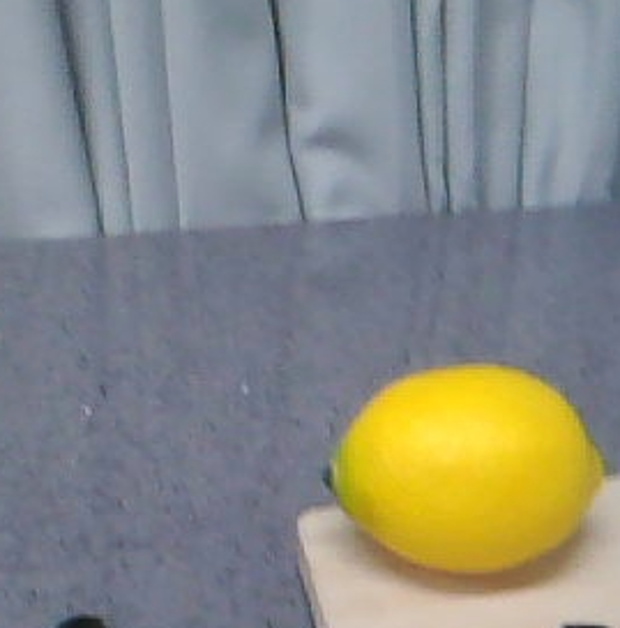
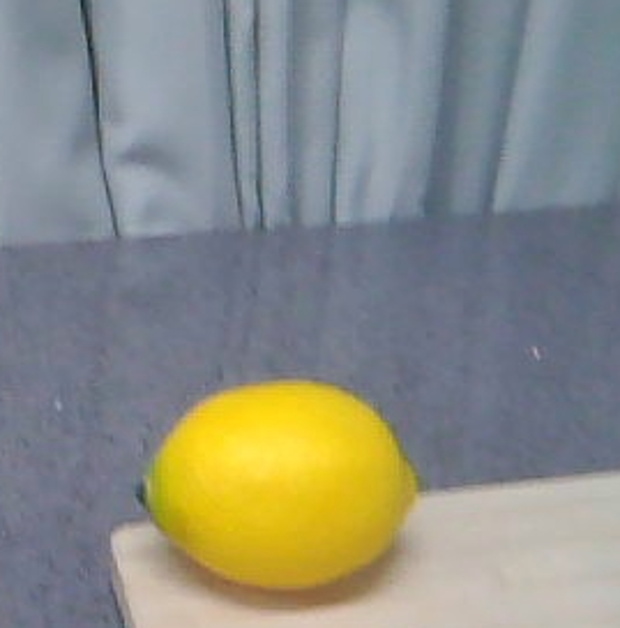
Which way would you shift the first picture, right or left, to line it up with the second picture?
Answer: left
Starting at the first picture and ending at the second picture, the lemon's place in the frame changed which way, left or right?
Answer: left
